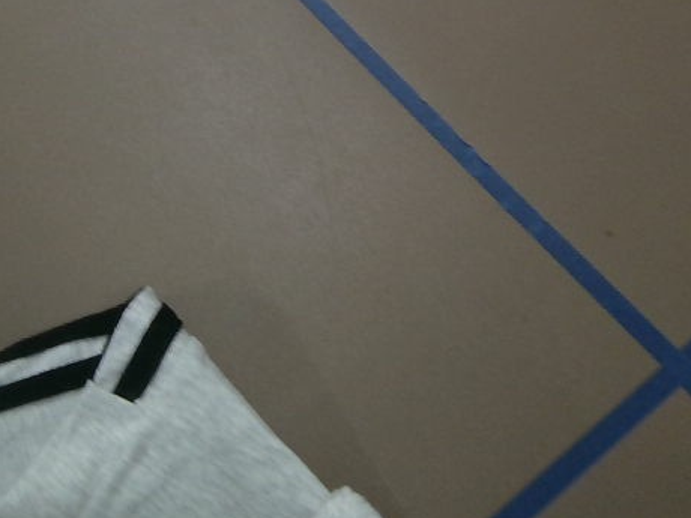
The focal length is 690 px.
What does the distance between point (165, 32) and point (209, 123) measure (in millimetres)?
65

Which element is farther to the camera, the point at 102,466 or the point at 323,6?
the point at 323,6

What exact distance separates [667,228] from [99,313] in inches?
9.97

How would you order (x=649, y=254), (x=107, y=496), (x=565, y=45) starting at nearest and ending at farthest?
(x=107, y=496) < (x=649, y=254) < (x=565, y=45)

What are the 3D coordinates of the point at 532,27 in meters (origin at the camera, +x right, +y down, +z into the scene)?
(0.095, -0.117, 0.352)

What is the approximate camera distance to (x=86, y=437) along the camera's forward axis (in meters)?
0.280

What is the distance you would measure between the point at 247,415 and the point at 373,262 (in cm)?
8.7

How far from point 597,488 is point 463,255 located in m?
0.105

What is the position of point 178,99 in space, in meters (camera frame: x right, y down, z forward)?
(-0.086, -0.082, 0.350)

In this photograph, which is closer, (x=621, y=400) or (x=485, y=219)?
(x=621, y=400)

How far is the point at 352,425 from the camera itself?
288mm

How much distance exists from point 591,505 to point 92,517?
19.3cm

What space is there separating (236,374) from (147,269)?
6.6 centimetres

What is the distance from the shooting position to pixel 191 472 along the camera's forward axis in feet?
0.912

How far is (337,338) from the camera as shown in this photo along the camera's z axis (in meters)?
0.301

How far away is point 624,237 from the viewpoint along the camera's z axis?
1.016ft

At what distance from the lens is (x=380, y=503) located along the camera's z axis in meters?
0.277

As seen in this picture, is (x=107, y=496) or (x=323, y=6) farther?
(x=323, y=6)

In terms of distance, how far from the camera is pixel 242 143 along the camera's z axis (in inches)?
13.33

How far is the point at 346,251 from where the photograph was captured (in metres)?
0.315

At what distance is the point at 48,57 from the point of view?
0.364 m

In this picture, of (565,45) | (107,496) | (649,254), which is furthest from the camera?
(565,45)

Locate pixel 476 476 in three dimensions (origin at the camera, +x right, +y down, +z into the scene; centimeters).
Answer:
(5.1, 8.5, 27.9)
